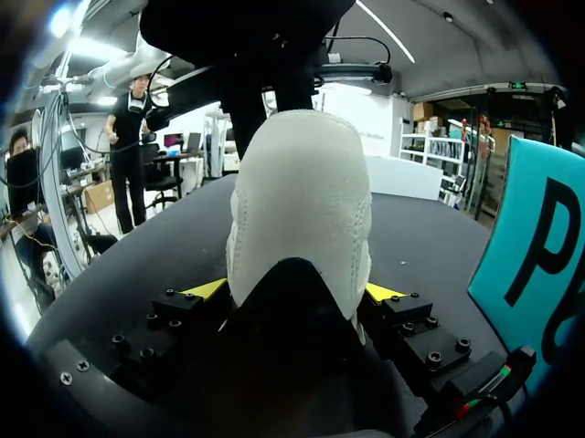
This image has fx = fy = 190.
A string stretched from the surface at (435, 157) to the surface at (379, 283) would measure 408.6 cm.
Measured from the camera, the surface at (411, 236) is 24.5 cm away.
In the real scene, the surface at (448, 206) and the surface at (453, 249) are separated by 32.4 cm, point to point.
